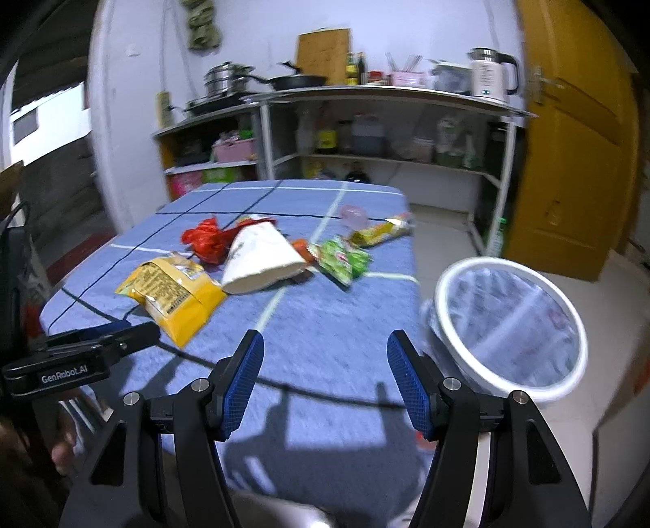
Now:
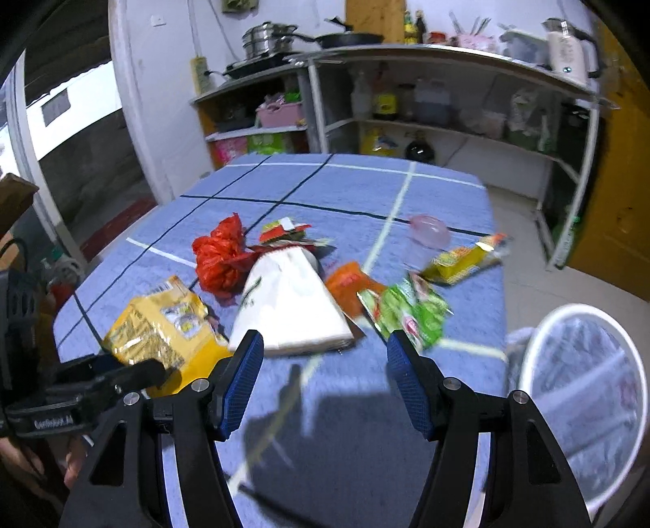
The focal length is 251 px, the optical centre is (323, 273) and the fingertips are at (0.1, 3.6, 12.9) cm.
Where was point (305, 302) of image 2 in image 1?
[275, 248]
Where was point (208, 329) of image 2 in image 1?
[206, 275]
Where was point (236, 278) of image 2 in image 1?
[221, 251]
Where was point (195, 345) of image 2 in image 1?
[198, 283]
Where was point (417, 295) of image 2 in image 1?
[346, 247]
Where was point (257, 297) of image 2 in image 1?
[241, 252]
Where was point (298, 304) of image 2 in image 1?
[270, 249]
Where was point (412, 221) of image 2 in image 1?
[342, 215]
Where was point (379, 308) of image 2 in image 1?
[321, 252]
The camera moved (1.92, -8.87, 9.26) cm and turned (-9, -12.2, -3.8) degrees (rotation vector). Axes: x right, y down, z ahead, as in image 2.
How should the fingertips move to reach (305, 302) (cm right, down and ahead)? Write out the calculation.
In image 1: (275, 248)
Lens distortion: small
Corrected for the turn = (275, 248) rotated by (9, 12.2, 3.8) degrees = (332, 206)
Disparity in y = 206 - 302 = -96 px
Pixels from centre = 206 - 273 = -67 px
Depth = (focal length · move down - pixels from centre · move ahead) / disparity = (251 · (-8.87) - (-67) · 9.26) / (-96) = (-2226.37 - (-620.42)) / (-96) = -1605.95 / (-96) = 16.7 cm
Right of the camera = (x - centre x) · depth / focal length = (305 - 323) · 16.7 / 251 = -1.2 cm
Down from the camera = (y - centre y) · depth / focal length = (302 - 273) · 16.7 / 251 = 1.9 cm
Offset = (right, down, depth) - fingertips = (-1.2, 1.9, 16.7) - (0.1, 3.6, 12.9) = (-1.3, -1.7, 3.8) cm
Would the fingertips close on that exact spot? no
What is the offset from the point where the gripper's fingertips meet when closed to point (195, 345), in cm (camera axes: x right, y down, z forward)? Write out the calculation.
In image 1: (198, 283)
Lens distortion: too large to triangulate
Estimated depth ≈ 16.4 cm
Right of the camera ≈ -9.6 cm
Down from the camera ≈ 5.4 cm
Offset = (right, down, depth) - fingertips = (-9.6, 5.4, 16.4) - (0.1, 3.6, 12.9) = (-9.7, 1.8, 3.5) cm
Would the fingertips close on that exact spot? no
